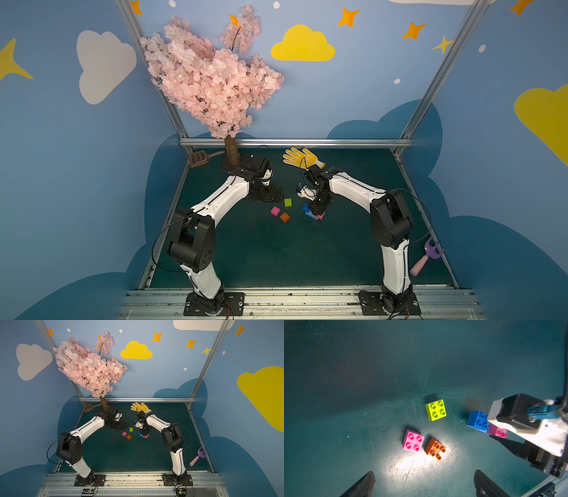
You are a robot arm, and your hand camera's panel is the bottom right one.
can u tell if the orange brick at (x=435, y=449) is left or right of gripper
right
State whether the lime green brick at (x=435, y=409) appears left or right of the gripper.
right
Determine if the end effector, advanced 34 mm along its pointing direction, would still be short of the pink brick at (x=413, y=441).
yes
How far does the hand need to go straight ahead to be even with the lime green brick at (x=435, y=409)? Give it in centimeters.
around 10.6 cm
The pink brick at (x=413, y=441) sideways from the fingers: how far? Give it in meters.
left 0.020 m
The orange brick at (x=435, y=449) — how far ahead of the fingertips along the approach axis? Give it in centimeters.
around 8.1 cm
